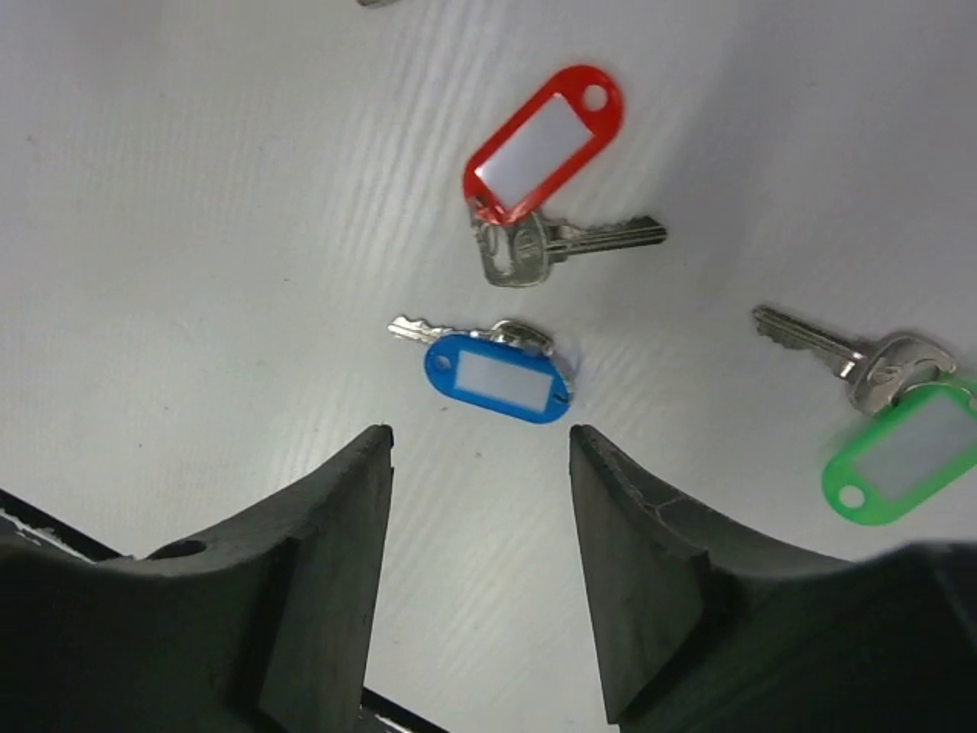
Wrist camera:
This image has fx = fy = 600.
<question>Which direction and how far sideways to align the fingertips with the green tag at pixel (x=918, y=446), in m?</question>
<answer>0.117 meters to the right.</answer>
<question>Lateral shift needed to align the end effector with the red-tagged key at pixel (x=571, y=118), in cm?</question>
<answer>2.3 centimeters to the right.</answer>
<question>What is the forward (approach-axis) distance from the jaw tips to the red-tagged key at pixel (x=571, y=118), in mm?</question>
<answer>64 millimeters.</answer>
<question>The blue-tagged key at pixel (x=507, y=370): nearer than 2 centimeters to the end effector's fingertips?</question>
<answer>No.</answer>
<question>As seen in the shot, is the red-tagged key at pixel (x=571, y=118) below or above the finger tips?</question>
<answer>Above.</answer>
